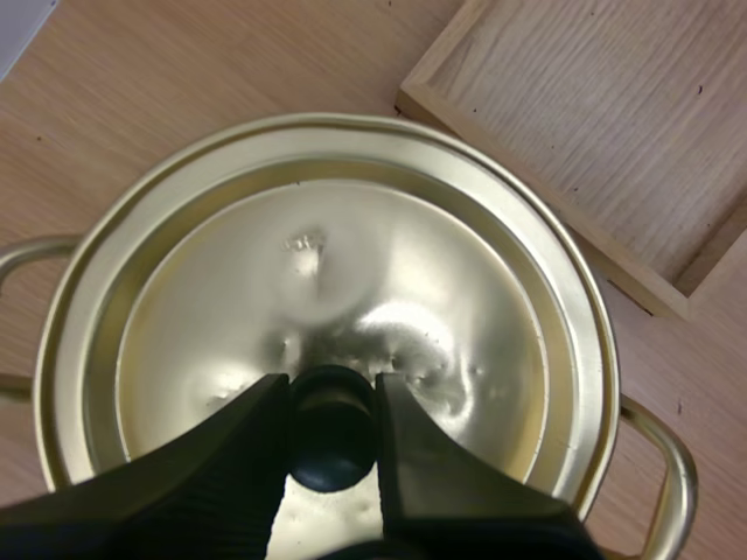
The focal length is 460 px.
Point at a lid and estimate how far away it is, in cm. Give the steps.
Location: (297, 242)
Edges: (57, 293), (608, 323)
Apparent span = sqrt((608 - 57)^2 + (323 - 293)^2) = 552 px
Real span ≈ 16.0 cm
Distance from the camera = focal length * real span / apparent span = 460 * 16.0 / 552 = 13.3 cm
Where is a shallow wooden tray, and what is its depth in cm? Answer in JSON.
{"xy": [611, 104], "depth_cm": 20.5}
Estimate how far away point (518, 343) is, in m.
0.144
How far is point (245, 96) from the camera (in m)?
0.210
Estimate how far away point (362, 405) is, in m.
0.117
